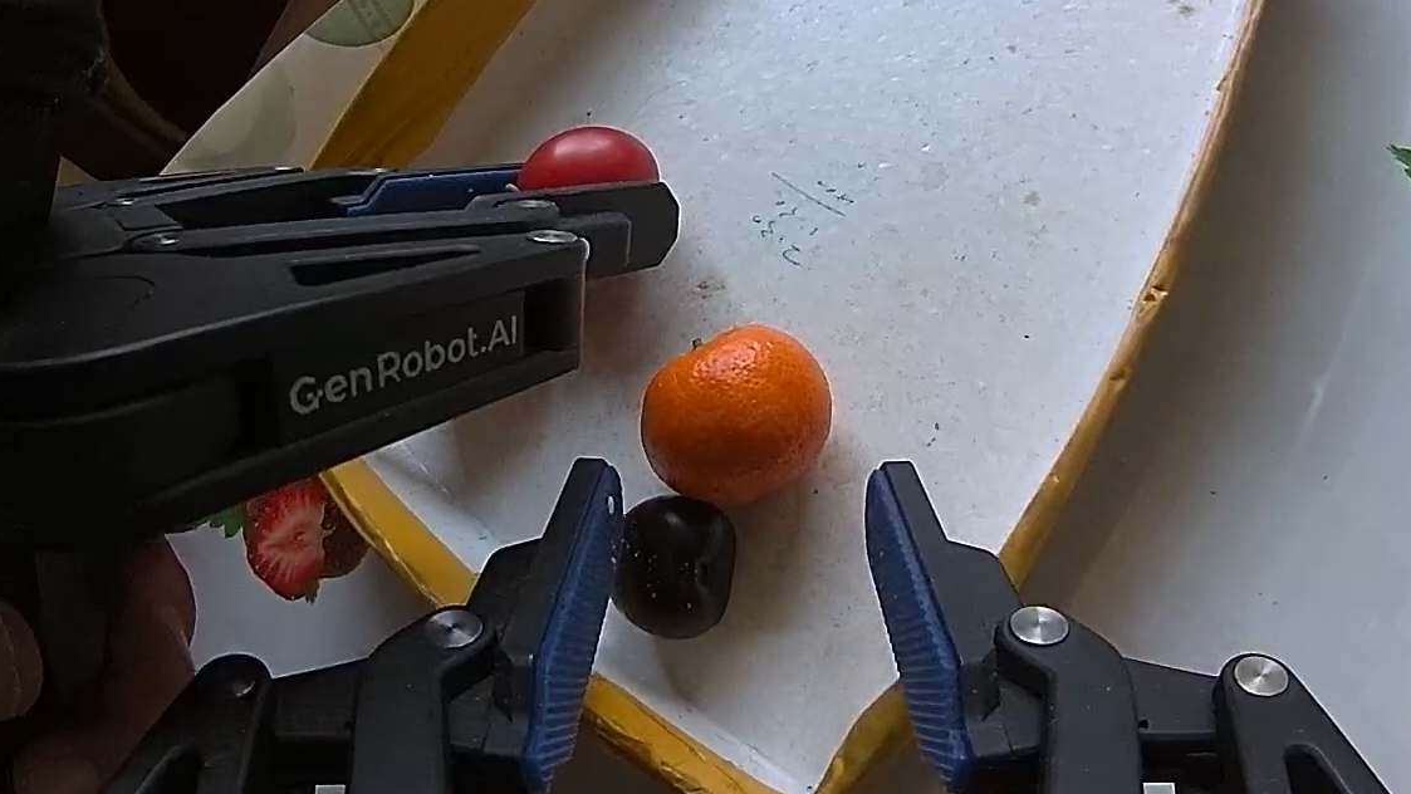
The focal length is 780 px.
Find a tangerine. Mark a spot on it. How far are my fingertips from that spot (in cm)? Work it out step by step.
Where the fingertips would meet: pixel (745, 495), depth ≈ 12.9 cm
Tangerine: pixel (734, 417), depth ≈ 13.1 cm
Forward = object depth - fingertip depth = 13.1 - 12.9 = 0.2 cm
Right of the fingertips ≈ -0.2 cm
Down from the fingertips ≈ -1.3 cm
Total distance = sqrt(forward^2 + right^2 + down^2) = sqrt(0.2^2 + (-0.2)^2 + (-1.3)^2) = 1.3 cm
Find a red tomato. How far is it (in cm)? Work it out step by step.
Pixel: (581, 157)
Opposite edges: (526, 160), (650, 151)
Size in the image = sqrt((650 - 526)^2 + (160 - 151)^2) = 124 px
Actual size ≈ 2.8 cm
Distance from the camera = focal length * actual size / size in the image = 780 * 2.8 / 124 = 17.6 cm
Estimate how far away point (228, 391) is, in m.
0.061
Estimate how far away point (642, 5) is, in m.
0.228
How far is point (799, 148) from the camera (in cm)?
18.8
